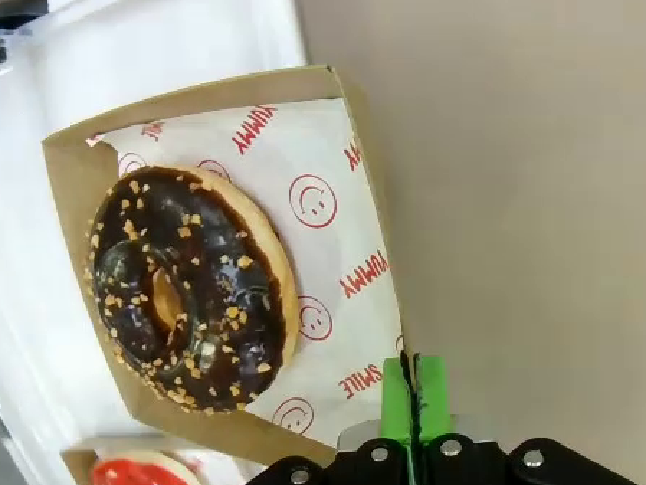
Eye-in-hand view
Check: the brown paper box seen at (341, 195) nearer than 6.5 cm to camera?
No

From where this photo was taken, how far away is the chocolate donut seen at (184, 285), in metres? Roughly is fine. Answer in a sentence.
The z-distance from the camera to the chocolate donut seen at (184, 285) is 0.16 m.

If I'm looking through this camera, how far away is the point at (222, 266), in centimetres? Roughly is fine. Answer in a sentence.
The distance between the lens and the point at (222, 266) is 16 cm.

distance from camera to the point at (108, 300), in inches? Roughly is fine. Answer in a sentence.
Along the camera's viewing axis, the point at (108, 300) is 7 in out.

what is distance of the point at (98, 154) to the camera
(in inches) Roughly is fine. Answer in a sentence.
The camera is separated from the point at (98, 154) by 7 in.

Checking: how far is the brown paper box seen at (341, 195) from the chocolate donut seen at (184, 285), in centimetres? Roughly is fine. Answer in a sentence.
In the real scene, the brown paper box seen at (341, 195) and the chocolate donut seen at (184, 285) are separated by 6 cm, point to point.

